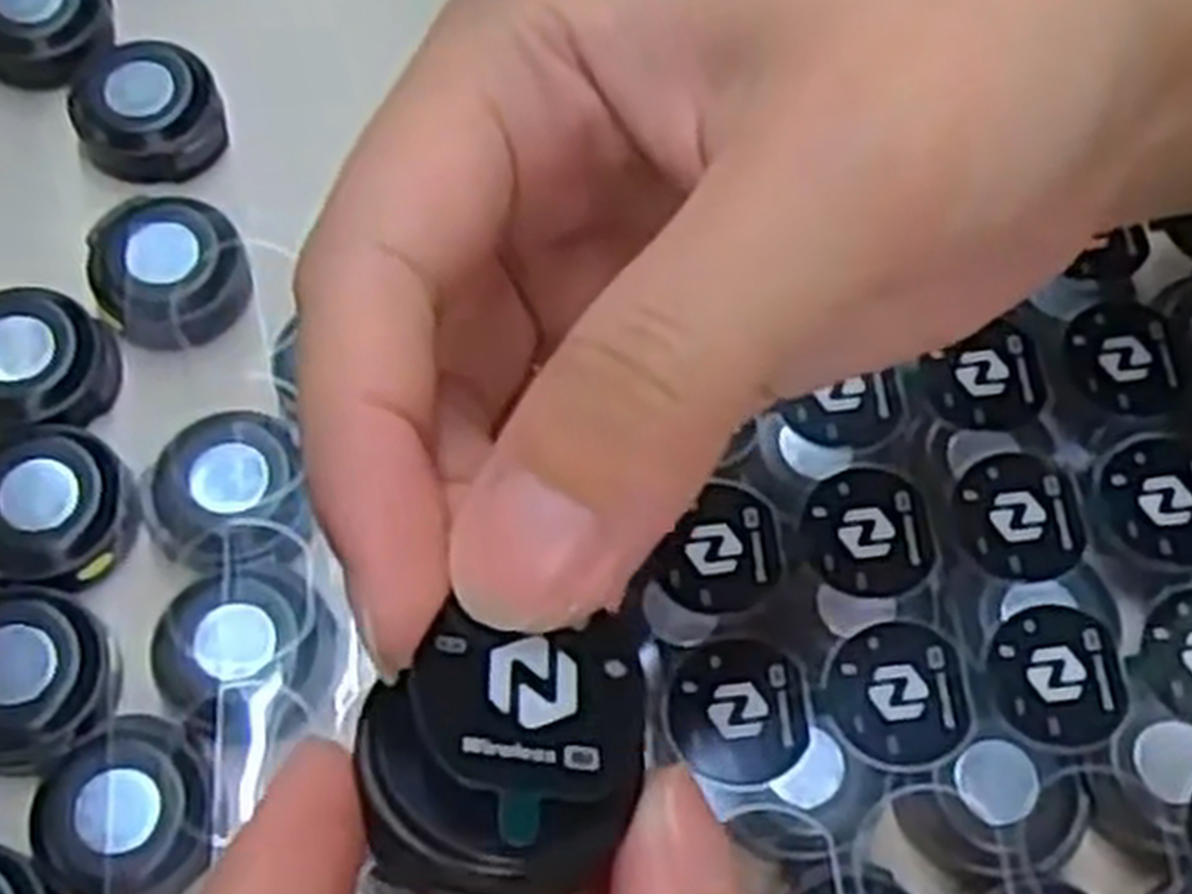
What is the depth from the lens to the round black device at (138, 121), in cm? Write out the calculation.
Edges: (69, 112), (226, 112)
Physical size across the view ≈ 3.2 cm
Size in pixels = 226 - 69 = 157 px
Focal length ≈ 1390 px
Distance = focal length * physical size / size in pixels = 1390 * 3.2 / 157 = 28.3 cm
